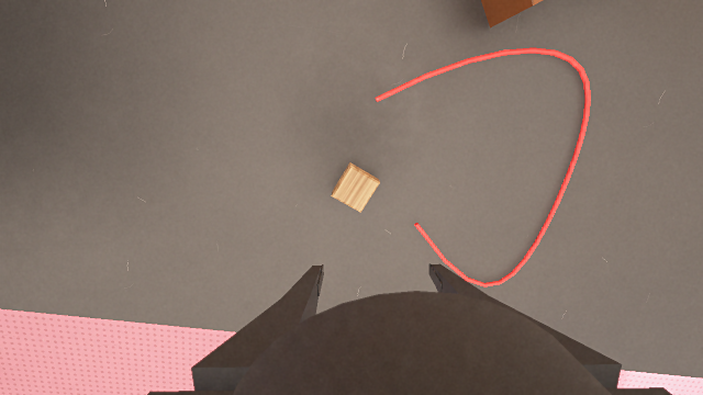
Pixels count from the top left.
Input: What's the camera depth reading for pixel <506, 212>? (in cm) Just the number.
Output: 25.5
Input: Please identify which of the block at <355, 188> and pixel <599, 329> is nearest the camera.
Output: block at <355, 188>
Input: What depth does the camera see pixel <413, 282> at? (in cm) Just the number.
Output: 27.4
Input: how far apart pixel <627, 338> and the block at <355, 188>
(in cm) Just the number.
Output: 33.2
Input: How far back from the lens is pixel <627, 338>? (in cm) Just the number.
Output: 30.3
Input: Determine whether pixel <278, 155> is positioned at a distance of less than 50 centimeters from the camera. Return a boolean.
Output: true
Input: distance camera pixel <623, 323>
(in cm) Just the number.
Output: 29.6
